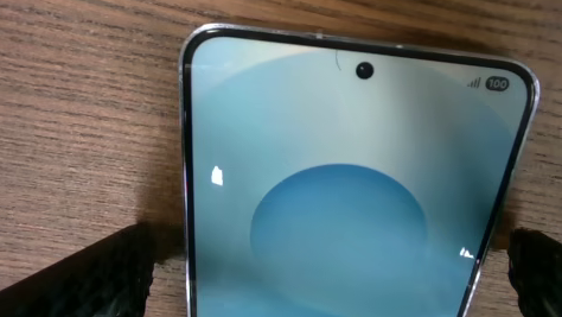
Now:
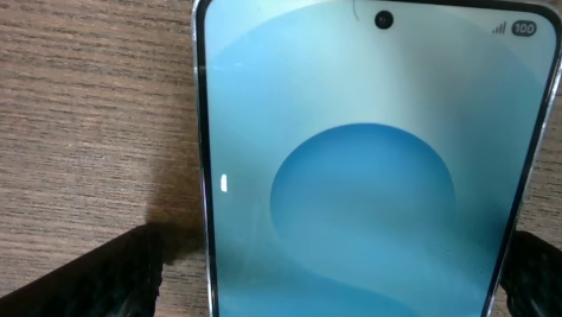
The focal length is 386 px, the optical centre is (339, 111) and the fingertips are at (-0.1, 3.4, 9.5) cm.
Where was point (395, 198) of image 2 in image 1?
[370, 231]
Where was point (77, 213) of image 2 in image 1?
[61, 233]
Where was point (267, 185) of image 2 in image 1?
[248, 217]
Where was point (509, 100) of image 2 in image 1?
[482, 146]
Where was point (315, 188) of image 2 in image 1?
[295, 219]
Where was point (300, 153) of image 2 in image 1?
[283, 187]
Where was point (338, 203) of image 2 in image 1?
[316, 234]
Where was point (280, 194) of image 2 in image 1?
[261, 223]
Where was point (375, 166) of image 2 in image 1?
[354, 202]
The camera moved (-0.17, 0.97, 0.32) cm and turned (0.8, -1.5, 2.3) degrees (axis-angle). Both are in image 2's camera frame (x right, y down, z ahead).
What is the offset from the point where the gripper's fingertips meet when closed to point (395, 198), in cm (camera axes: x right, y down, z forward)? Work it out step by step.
Match in image 1: (370, 231)
Lens distortion: small
With the camera's turn undone = (370, 231) rotated by (-0.8, 1.5, -2.3) degrees = (385, 236)
Shift in y = 236 − 198 = 38 px
Pixels from centre = 236 − 111 = 125 px
Depth = (focal length × move down − pixels from centre × move ahead) / shift = (386 × 0.97 − 125 × 0.32) / 38 = (374.42 − 40) / 38 = 334.42 / 38 = 8.8 cm
Right of the camera = (x − centre x) × depth / focal length = (395 − 339) × 8.8 / 386 = 1.3 cm
Down from the camera = (y − centre y) × depth / focal length = (198 − 111) × 8.8 / 386 = 2.0 cm
From the fingertips = (right, down, depth) − fingertips = (1.3, 2.0, 8.8) − (-0.1, 3.4, 9.5) = (1.4, -1.4, -0.7) cm
Would closing now pinch that exact spot? maybe
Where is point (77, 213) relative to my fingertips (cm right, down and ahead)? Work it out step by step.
Match in image 1: (61, 233)
Lens distortion: small
With the camera's turn undone = (61, 233) rotated by (-0.8, 1.5, -2.3) degrees = (80, 247)
Shift in y = 247 − 213 = 34 px
Pixels from centre = 247 − 111 = 136 px
Depth = (focal length × move down − pixels from centre × move ahead) / shift = (386 × 0.97 − 136 × 0.32) / 34 = (374.42 − 43.52) / 34 = 330.9 / 34 = 9.7 cm
Right of the camera = (x − centre x) × depth / focal length = (77 − 339) × 9.7 / 386 = -6.6 cm
Down from the camera = (y − centre y) × depth / focal length = (213 − 111) × 9.7 / 386 = 2.6 cm
From the fingertips = (right, down, depth) − fingertips = (-6.6, 2.6, 9.7) − (-0.1, 3.4, 9.5) = (-6.5, -0.8, 0.2) cm
Would closing now pinch that exact spot? no
